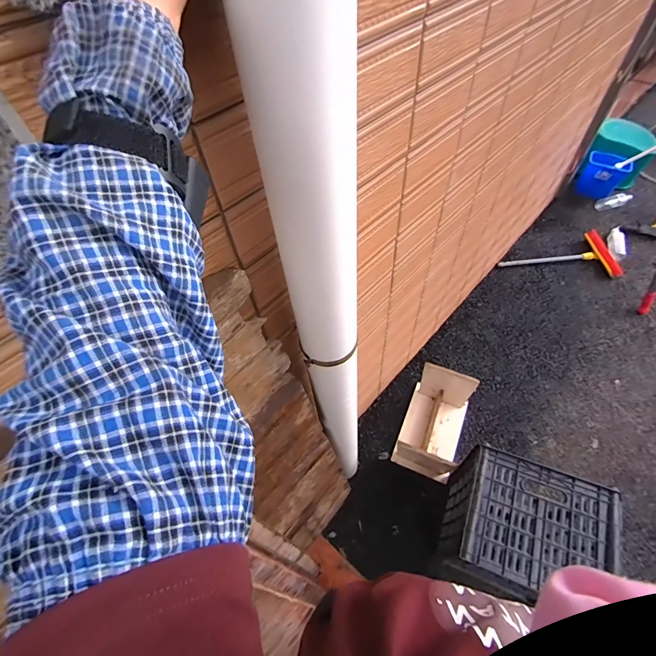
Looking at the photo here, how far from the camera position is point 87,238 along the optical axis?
0.576 ft

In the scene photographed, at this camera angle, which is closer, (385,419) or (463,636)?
(463,636)

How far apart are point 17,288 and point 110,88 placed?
0.114 metres

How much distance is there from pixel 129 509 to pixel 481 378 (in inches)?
62.28

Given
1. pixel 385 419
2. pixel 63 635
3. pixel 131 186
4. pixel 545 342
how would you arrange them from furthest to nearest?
pixel 545 342
pixel 385 419
pixel 131 186
pixel 63 635

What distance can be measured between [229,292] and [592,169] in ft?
7.847

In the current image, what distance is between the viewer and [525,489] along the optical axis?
889 mm

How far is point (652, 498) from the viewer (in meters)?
1.225

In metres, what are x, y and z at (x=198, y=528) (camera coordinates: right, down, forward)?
(-0.054, 0.083, 0.148)

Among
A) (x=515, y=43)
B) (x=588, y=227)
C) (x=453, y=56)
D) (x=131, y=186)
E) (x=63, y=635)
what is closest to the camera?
(x=63, y=635)

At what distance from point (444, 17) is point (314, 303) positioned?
480 mm

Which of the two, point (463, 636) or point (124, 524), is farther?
point (463, 636)

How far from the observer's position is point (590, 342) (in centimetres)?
158.3

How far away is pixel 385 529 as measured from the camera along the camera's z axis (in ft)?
4.094

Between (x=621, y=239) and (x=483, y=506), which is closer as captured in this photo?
(x=483, y=506)

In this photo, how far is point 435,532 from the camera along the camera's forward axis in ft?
4.003

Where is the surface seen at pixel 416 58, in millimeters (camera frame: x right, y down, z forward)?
(136, -413, 547)

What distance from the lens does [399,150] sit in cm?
65.2

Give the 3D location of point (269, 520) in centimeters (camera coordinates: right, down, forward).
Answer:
(-14.5, 47.2, 87.6)

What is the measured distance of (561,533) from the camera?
2.739 ft

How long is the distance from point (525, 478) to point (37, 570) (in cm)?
102.0

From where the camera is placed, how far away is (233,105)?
37.3 centimetres

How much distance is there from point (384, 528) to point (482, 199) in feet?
3.773
